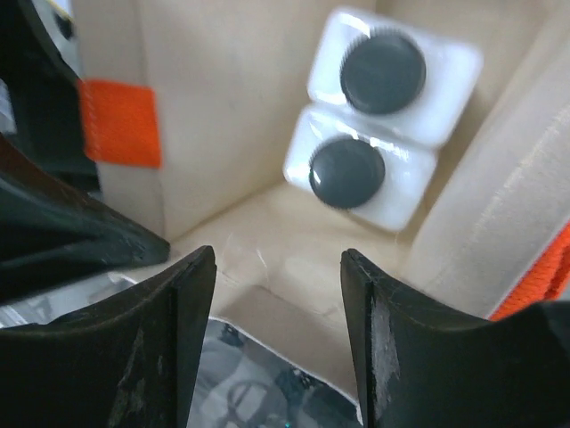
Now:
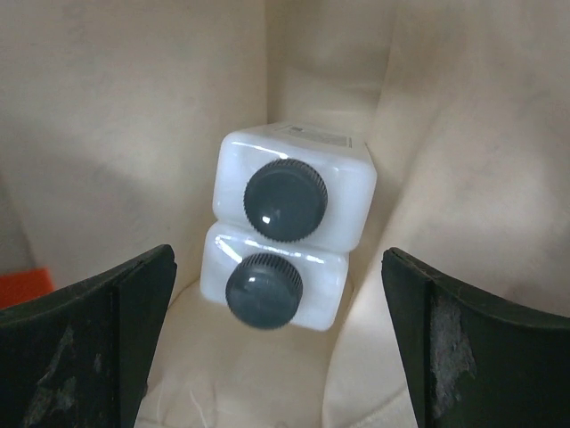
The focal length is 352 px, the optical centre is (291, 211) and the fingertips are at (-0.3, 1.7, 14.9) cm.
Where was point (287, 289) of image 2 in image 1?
[367, 171]
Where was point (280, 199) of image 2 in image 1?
[375, 69]
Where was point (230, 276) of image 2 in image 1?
[314, 153]
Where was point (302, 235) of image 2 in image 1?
[391, 110]
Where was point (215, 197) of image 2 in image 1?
[313, 75]
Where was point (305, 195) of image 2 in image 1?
[403, 67]
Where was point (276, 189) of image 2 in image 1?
[374, 59]
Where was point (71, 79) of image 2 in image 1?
out of view
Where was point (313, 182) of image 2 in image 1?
[412, 54]
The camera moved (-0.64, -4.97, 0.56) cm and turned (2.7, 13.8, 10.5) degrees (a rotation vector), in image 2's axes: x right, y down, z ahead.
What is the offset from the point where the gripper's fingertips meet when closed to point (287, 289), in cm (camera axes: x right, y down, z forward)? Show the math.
Match in image 1: (367, 171)
Lens distortion: small
Without the rotation = (367, 171) rotated by (-2.7, -13.8, -10.5) degrees = (275, 183)
Shift in y = 183 − 289 = -106 px
Pixels from centre = 183 − 211 = -28 px
Depth = (focal length × move down − pixels from centre × move ahead) / shift = (352 × (-4.97) − (-28) × 0.56) / (-106) = (-1749.44 − (-15.68)) / (-106) = -1733.76 / (-106) = 16.4 cm
Right of the camera = (x − centre x) × depth / focal length = (287 − 291) × 16.4 / 352 = -0.2 cm
Down from the camera = (y − centre y) × depth / focal length = (289 − 211) × 16.4 / 352 = 3.6 cm
Offset = (right, down, depth) − fingertips = (-0.2, 3.6, 16.4) − (-0.3, 1.7, 14.9) = (0.1, 1.9, 1.5) cm
Would the fingertips close on that exact spot? no
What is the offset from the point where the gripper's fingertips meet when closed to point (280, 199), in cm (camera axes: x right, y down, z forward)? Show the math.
Match in image 1: (375, 69)
Lens distortion: small
Without the rotation = (375, 69) rotated by (-2.7, -13.8, -10.5) degrees = (264, 86)
Shift in y = 86 − 199 = -113 px
Pixels from centre = 86 − 211 = -125 px
Depth = (focal length × move down − pixels from centre × move ahead) / shift = (352 × (-4.97) − (-125) × 0.56) / (-113) = (-1749.44 − (-70)) / (-113) = -1679.44 / (-113) = 14.9 cm
Right of the camera = (x − centre x) × depth / focal length = (280 − 291) × 14.9 / 352 = -0.5 cm
Down from the camera = (y − centre y) × depth / focal length = (199 − 211) × 14.9 / 352 = -0.5 cm
Offset = (right, down, depth) − fingertips = (-0.5, -0.5, 14.9) − (-0.3, 1.7, 14.9) = (-0.2, -2.2, 0.0) cm
Would the fingertips close on that exact spot? no
